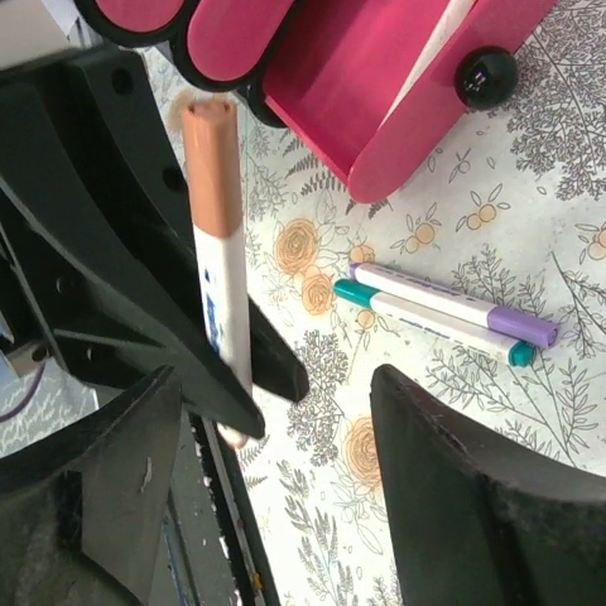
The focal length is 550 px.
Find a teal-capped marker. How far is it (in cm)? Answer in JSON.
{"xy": [452, 328], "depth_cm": 28.1}
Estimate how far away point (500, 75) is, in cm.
26.1
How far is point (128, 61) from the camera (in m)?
0.17
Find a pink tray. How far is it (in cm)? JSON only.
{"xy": [349, 47], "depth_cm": 35.6}
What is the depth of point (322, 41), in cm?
36.6
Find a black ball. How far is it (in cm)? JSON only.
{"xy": [486, 78], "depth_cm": 26.4}
